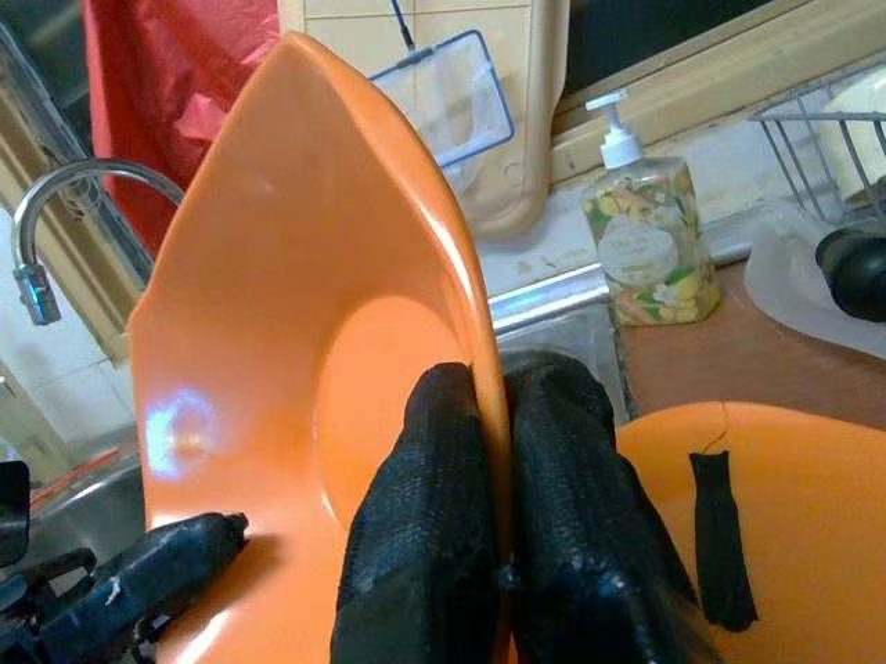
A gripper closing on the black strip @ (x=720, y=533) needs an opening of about 0.7 in.
